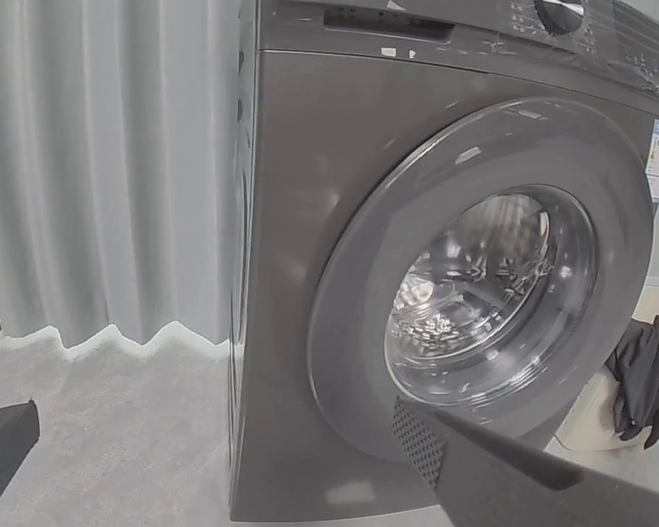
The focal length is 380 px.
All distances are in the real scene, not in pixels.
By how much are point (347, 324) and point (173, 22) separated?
700 millimetres

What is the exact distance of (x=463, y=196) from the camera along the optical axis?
0.37m

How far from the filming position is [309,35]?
28.5cm

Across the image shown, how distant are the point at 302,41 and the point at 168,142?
58.0cm

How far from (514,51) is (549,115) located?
69 mm

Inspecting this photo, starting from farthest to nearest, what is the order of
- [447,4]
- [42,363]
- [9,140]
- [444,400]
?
[42,363] > [9,140] > [444,400] > [447,4]

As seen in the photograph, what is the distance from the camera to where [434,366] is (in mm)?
582

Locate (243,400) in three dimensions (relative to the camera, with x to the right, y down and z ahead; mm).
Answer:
(-98, 170, 452)

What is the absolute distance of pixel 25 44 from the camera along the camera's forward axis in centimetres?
52.7

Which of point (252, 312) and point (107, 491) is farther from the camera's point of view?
point (107, 491)

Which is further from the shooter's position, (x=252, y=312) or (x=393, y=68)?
(x=252, y=312)

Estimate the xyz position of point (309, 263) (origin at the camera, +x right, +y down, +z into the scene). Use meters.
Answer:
(-0.019, 0.000, 0.382)

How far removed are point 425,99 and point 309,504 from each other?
2.013 feet

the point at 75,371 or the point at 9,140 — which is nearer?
the point at 9,140

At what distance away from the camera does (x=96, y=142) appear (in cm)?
70.6

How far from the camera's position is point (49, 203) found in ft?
2.27

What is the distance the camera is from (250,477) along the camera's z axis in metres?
0.53

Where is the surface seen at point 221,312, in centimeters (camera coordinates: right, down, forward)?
(-27.2, 13.2, 95.2)

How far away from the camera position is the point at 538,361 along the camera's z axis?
1.768ft

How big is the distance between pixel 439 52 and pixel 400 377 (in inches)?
14.44

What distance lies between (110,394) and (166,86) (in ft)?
2.41

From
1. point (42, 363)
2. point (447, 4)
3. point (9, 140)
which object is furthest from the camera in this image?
point (42, 363)

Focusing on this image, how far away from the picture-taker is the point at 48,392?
0.72 meters
